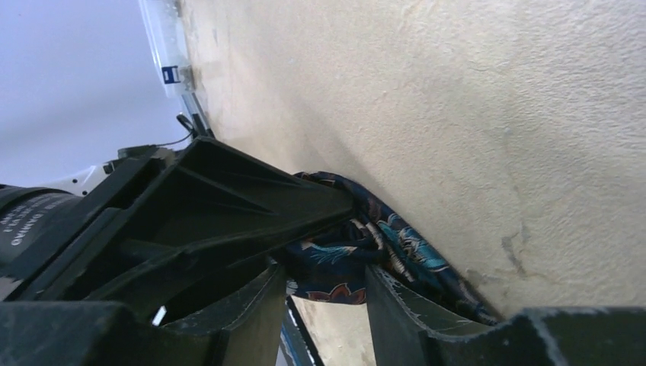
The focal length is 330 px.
the spot at (448,260) or the spot at (591,146) farther away: the spot at (448,260)
depth at the spot at (481,139): 9.5cm
farther from camera (the spot at (185,34) vs the spot at (315,158)): the spot at (185,34)
the spot at (257,241) camera distance: 13.0cm
the spot at (20,178) depth (from camera): 70.5cm
